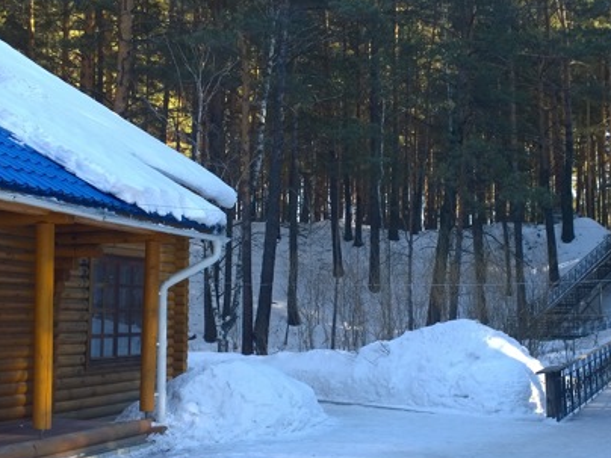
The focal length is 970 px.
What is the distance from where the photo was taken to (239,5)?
2646 cm

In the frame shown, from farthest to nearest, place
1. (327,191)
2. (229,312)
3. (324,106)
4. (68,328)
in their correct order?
(327,191) > (324,106) > (229,312) > (68,328)

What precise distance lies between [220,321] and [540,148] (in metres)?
17.4

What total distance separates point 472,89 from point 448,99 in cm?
105

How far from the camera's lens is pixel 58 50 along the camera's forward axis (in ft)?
104

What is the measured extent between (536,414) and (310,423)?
392cm

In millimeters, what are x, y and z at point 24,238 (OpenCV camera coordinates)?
(-3437, 113, 12101)

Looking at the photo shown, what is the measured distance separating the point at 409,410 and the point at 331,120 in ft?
61.2

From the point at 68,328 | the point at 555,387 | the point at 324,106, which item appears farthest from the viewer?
the point at 324,106

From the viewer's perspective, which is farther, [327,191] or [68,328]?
[327,191]

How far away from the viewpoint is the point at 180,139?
1361 inches

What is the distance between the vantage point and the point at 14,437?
1026 centimetres

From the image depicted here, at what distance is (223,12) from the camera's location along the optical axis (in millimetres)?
25874

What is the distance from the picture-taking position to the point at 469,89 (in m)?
30.0

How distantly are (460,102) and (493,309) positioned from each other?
8757 millimetres

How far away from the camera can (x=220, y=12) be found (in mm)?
26287

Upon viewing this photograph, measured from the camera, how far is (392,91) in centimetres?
3440

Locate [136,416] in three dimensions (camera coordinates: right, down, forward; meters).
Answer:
(-2.17, 2.42, 12.62)

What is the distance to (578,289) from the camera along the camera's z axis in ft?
115

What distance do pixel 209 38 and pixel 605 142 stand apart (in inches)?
1307

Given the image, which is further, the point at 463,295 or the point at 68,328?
the point at 463,295

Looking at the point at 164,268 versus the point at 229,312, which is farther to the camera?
the point at 229,312

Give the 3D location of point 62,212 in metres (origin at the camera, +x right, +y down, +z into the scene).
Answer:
(-2.36, -0.16, 9.57)
